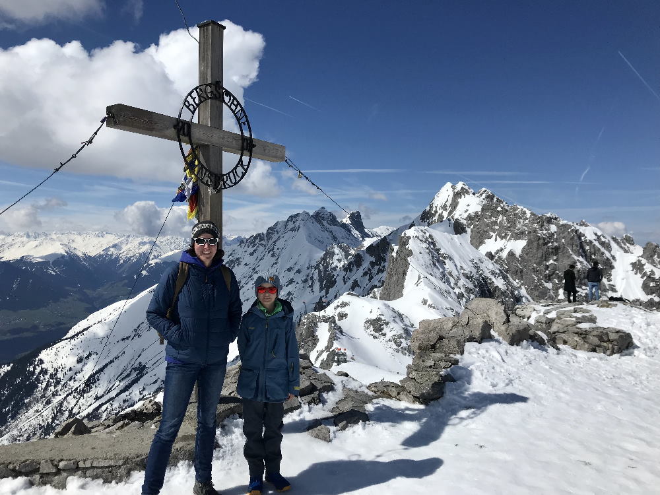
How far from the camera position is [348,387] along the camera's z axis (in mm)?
10328

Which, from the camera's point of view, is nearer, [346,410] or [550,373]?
[346,410]

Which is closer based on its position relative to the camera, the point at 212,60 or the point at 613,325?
the point at 212,60

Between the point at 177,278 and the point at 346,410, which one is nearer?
the point at 177,278

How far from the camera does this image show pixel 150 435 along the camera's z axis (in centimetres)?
662

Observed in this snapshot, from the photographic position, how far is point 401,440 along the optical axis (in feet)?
25.5

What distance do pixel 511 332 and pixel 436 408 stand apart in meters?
6.48

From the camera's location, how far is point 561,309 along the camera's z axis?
21.4m

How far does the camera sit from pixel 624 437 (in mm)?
8102

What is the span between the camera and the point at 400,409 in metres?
9.49

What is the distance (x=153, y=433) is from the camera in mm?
6668

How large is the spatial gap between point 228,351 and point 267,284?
1.20 m

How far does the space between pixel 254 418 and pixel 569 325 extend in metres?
17.3

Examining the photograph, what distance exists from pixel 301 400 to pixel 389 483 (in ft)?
11.3

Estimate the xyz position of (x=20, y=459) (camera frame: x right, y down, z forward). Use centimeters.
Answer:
(-481, 330, 570)

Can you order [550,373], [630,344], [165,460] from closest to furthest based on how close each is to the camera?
[165,460] → [550,373] → [630,344]

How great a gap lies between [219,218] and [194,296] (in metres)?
2.40

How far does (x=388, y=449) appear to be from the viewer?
289 inches

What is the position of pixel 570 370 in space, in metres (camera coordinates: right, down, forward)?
(8.59, 4.39, 13.09)

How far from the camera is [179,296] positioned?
5145mm

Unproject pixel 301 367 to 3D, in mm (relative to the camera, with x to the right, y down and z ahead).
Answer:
(-835, 3568, 10922)

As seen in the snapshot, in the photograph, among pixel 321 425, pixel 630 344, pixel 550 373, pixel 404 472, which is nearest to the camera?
pixel 404 472

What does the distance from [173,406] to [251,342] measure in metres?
1.39
